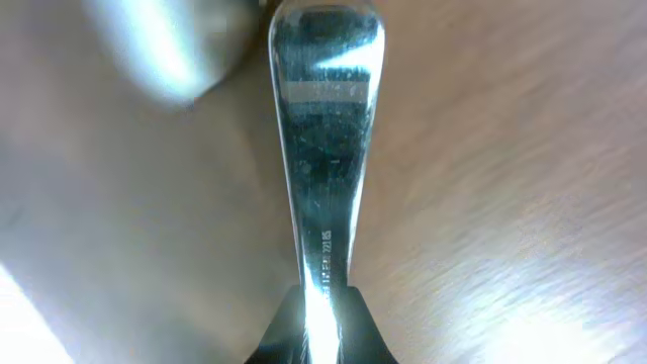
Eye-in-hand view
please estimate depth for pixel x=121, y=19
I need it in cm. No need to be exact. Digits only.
10
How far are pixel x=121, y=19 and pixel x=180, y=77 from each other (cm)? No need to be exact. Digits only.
2
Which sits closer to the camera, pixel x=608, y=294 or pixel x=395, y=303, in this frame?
pixel x=608, y=294
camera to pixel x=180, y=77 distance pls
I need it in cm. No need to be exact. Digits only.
10
